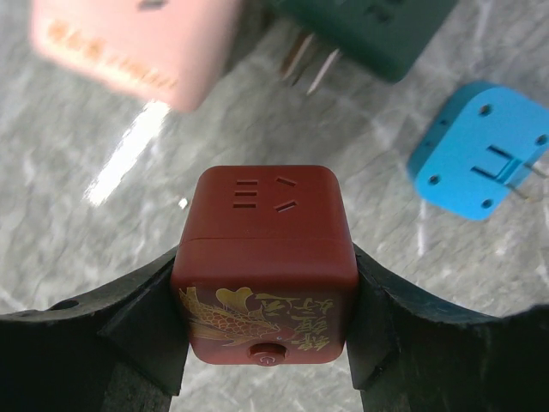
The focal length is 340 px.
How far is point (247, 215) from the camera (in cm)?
11.1
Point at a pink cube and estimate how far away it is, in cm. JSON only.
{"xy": [137, 39], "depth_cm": 10.1}
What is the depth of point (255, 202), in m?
0.117
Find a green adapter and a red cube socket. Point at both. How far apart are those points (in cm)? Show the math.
Green adapter: pixel (369, 30), depth ~ 10.1 cm
Red cube socket: pixel (264, 215), depth ~ 11.1 cm
Difference across the image ~ 6.4 cm
Depth difference = 11.1 - 10.1 = 1.0 cm
Straight-line distance = sqrt(difference across the image**2 + depth difference**2) = sqrt(6.4**2 + 1.0**2) = 6.5 cm
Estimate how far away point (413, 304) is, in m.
0.077
